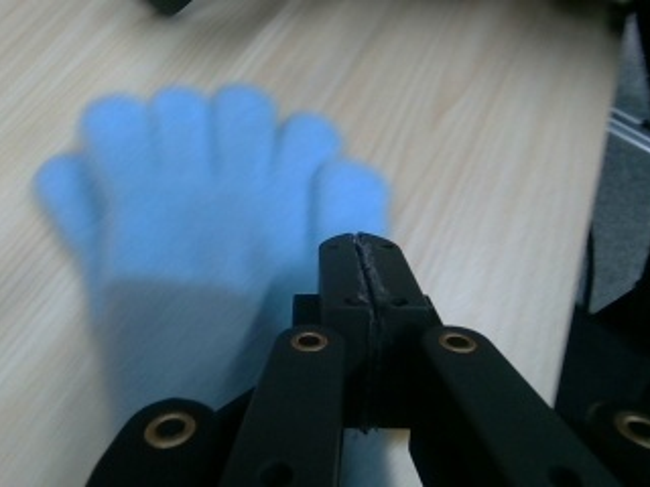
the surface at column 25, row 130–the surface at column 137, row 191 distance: 4.2cm.
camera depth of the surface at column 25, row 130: 13.6cm.
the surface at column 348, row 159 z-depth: 15.5cm.
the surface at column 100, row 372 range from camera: 11.4cm.
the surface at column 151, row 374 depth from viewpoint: 11.7cm.
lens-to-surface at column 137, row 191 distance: 13.3cm.
